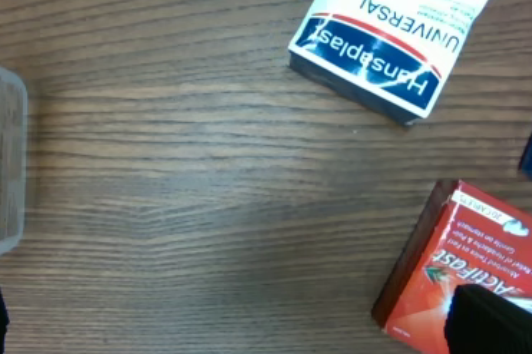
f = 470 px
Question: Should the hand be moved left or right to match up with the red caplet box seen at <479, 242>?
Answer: Right

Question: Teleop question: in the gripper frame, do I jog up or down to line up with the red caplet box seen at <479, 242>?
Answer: Down

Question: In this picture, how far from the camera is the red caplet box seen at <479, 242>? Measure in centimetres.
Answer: 23.0 cm

